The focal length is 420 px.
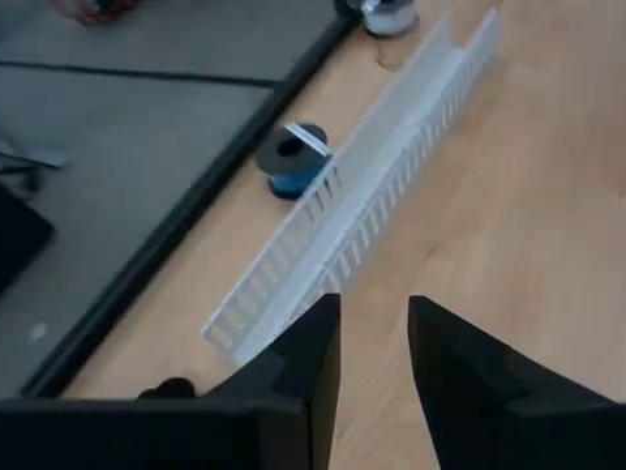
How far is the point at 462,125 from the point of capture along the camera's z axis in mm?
385

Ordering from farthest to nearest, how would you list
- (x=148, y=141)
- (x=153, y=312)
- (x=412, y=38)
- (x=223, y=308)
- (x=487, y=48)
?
(x=148, y=141) → (x=412, y=38) → (x=487, y=48) → (x=153, y=312) → (x=223, y=308)

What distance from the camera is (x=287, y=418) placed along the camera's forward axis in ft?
0.15

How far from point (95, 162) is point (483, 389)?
2.43 m

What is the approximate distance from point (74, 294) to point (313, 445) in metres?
1.80

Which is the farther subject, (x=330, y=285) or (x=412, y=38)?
(x=412, y=38)

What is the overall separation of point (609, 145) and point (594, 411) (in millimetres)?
364

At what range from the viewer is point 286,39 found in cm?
233.2

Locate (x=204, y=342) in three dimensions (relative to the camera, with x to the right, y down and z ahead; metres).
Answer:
(-0.082, 0.082, 0.324)

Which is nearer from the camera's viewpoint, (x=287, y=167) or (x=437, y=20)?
(x=287, y=167)

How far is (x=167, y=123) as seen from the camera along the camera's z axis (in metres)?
2.22

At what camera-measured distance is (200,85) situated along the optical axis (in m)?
2.38

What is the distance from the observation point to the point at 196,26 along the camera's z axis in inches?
109.82

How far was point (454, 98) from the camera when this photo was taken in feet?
1.29

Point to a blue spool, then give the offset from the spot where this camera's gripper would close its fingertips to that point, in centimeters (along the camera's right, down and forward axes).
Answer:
(292,150), offset (-3.5, -9.7, 28.4)

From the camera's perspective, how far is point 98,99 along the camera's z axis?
8.591 feet

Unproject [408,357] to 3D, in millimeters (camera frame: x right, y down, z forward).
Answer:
(62, 79, 268)

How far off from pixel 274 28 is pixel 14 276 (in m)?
1.82
